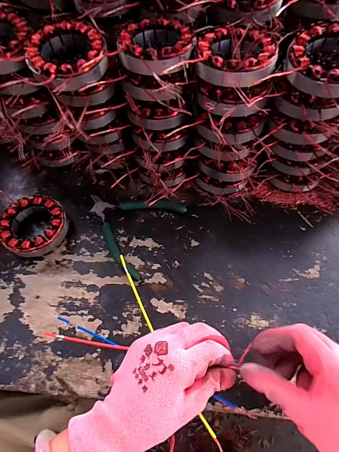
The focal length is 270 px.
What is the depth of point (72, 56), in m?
0.292
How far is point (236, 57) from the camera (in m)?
0.283
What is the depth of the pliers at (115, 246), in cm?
39.5
